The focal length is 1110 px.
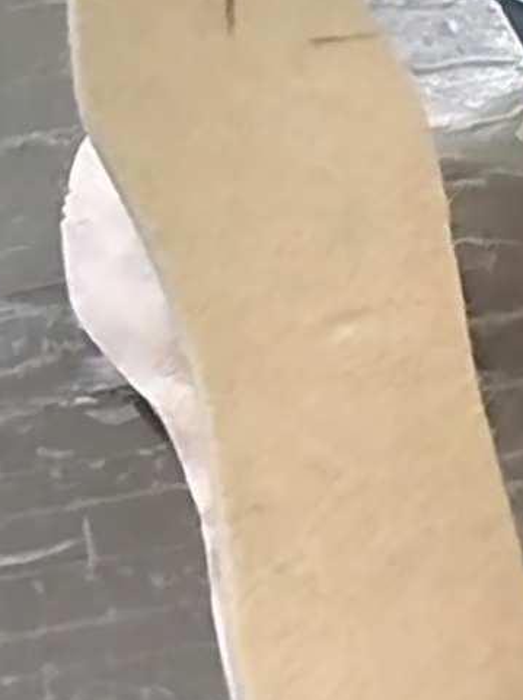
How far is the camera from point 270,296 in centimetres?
27.2

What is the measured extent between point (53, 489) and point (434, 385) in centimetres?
11.7

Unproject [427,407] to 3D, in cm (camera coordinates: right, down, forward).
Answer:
(4.0, 1.4, 27.0)

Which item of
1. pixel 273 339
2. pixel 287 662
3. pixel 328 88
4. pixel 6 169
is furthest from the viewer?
pixel 6 169

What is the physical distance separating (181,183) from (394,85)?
0.258 feet

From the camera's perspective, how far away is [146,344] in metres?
0.331

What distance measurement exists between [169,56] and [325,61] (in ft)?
0.157

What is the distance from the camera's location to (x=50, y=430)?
1.096ft

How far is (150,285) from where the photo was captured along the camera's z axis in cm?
34.8

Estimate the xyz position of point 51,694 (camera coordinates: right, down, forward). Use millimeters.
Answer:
(-52, 85, 282)

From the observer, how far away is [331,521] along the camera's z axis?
0.818ft

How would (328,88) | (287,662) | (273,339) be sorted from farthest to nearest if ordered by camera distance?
(328,88)
(273,339)
(287,662)

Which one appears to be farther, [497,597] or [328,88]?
[328,88]

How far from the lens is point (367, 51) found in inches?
12.46

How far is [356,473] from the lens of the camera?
0.257 metres

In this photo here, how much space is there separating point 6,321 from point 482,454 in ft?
0.561

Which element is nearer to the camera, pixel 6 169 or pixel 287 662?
pixel 287 662

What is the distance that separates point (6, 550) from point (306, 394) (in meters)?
0.102

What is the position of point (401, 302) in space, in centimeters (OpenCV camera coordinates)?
(3.5, -1.2, 28.2)

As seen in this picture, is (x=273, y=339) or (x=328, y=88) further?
(x=328, y=88)

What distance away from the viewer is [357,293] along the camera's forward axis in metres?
0.279

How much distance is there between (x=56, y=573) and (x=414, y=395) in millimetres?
109

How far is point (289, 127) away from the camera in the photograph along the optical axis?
295 mm
